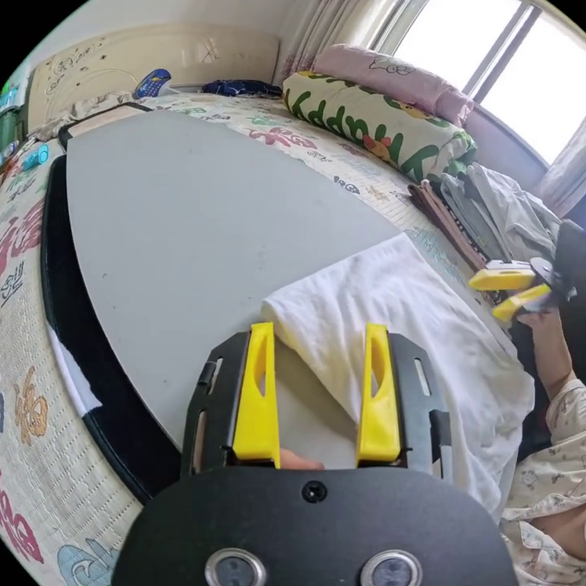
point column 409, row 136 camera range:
105.5 cm.
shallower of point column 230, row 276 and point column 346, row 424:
Point column 346, row 424.
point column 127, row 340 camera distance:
25.2 cm.
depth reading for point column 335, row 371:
27.3 cm.
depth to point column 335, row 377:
27.0 cm.
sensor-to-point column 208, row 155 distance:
63.4 cm.
